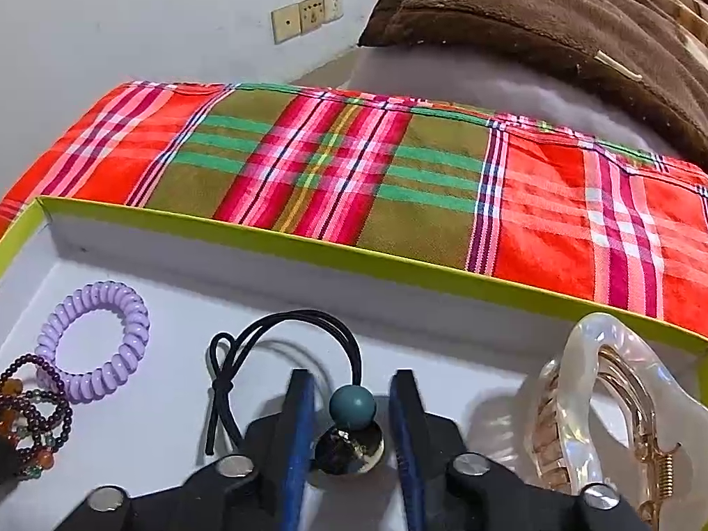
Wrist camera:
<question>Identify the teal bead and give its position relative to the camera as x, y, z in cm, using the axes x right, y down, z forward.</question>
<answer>(0.0, 3.5, 11.2)</answer>
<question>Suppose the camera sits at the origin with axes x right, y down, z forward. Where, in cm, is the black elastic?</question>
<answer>(-3.7, 2.4, 14.3)</answer>
